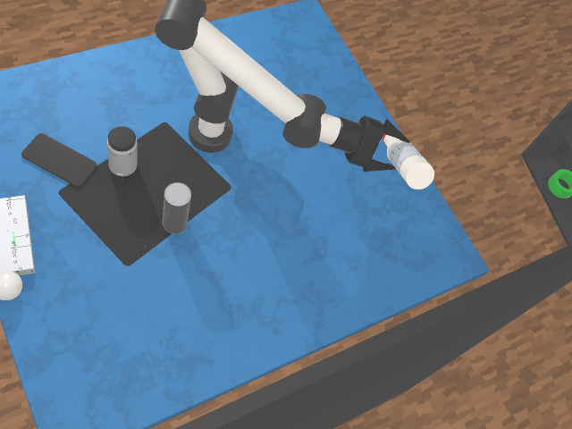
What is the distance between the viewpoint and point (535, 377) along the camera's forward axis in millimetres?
2257

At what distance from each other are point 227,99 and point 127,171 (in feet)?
0.879

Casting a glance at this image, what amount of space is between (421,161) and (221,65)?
444mm

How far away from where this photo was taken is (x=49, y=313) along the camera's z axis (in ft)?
4.280

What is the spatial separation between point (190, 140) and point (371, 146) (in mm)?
417

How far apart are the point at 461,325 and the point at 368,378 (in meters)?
0.178

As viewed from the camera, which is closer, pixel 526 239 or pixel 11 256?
pixel 11 256

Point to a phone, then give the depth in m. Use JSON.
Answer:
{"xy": [59, 159], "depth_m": 1.452}

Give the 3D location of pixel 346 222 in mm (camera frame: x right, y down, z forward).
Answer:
(137, 19, 1529)

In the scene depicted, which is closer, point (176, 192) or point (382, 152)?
point (176, 192)

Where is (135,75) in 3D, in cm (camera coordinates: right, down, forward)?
(-36.0, -33.2, 160.5)

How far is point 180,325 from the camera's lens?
4.407 feet

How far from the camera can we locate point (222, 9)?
2.751 meters

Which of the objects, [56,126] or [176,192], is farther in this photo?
[56,126]

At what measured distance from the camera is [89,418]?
123.0cm

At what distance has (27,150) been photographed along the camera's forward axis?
4.748 ft

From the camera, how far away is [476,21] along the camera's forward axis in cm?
301.3

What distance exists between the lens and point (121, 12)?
2.642 metres

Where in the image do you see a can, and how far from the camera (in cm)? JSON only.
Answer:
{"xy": [176, 207], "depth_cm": 132.6}
